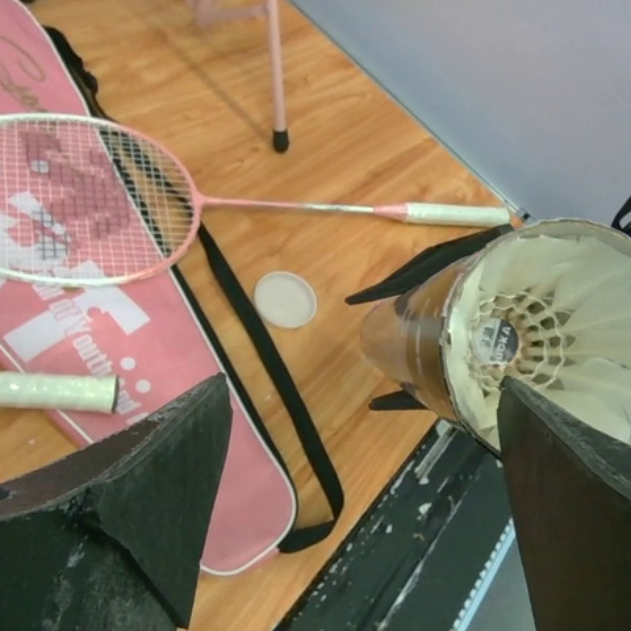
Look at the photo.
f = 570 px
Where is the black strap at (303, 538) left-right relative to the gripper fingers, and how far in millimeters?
Left 53 mm.
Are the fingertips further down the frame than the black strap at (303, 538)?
No.
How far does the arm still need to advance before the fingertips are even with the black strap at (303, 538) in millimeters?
73 mm.
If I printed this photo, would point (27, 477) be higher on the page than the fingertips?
No.
